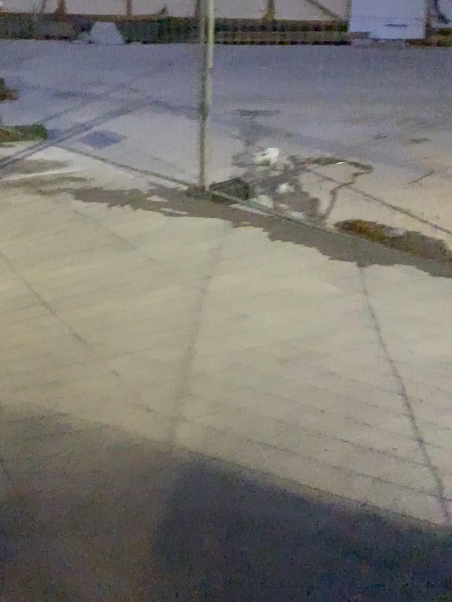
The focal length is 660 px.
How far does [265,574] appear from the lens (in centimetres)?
182

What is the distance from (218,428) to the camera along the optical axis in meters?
2.50

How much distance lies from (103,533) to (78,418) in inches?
26.6

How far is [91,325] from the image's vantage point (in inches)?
132

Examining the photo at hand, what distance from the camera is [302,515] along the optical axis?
2055mm

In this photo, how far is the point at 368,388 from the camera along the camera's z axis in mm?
2805

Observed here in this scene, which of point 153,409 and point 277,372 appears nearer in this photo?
point 153,409

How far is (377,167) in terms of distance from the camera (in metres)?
4.55

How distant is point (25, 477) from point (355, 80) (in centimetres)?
344

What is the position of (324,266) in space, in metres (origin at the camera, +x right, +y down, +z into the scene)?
(0.62, -0.22, 4.21)

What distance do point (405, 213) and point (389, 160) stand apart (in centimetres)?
37

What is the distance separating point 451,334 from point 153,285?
5.50ft

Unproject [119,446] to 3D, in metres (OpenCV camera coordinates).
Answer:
(-0.39, 0.53, 2.37)

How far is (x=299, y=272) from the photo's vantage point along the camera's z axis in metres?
4.10

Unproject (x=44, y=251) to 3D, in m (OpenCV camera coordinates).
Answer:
(-1.24, -0.34, 4.47)

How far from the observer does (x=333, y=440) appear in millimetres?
2440

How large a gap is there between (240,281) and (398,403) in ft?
4.91

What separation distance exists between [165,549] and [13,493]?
56 cm

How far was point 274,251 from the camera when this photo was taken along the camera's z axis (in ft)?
14.7
